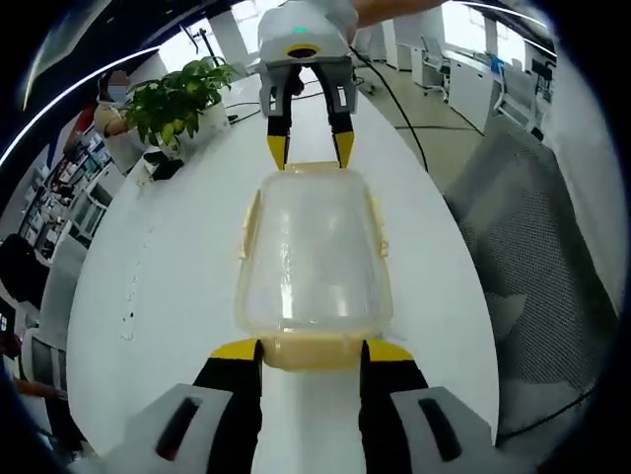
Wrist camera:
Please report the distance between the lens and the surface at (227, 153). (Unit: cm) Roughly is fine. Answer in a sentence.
From the viewpoint of this photo, the surface at (227, 153) is 49 centimeters away.

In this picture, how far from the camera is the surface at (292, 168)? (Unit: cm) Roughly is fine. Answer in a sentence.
From the lens, the surface at (292, 168) is about 21 centimeters away.

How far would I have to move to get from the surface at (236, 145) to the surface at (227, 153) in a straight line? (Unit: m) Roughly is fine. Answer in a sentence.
A string stretched from the surface at (236, 145) to the surface at (227, 153) would measure 0.04 meters.

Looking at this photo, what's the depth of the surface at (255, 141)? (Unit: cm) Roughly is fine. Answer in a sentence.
In camera coordinates, the surface at (255, 141) has a depth of 48 centimeters.

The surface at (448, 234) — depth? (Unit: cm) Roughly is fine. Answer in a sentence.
Measured from the camera, the surface at (448, 234) is 25 centimeters away.

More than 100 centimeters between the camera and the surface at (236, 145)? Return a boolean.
false

